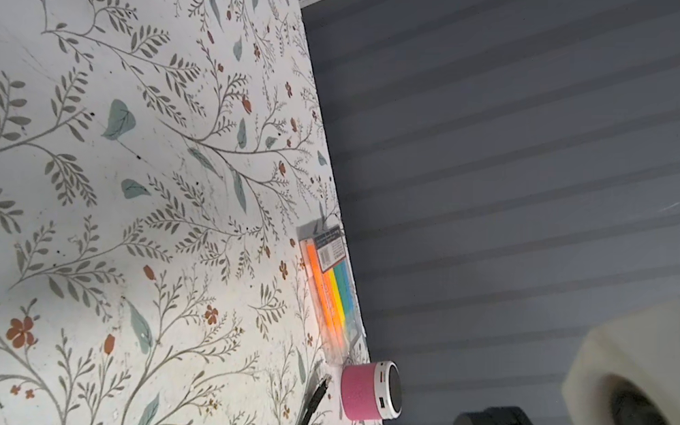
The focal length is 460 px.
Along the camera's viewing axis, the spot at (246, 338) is 35.9 centimeters out.
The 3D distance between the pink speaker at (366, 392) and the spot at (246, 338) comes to 20.4 centimeters.
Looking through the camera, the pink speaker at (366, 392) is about 50.5 centimeters away.
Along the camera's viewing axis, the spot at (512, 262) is 61.8 centimeters out.
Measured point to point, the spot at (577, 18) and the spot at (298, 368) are 50.7 centimeters apart.
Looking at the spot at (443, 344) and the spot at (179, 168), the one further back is the spot at (443, 344).
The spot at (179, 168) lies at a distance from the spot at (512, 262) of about 46.1 centimeters.
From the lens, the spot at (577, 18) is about 58.5 centimeters away.
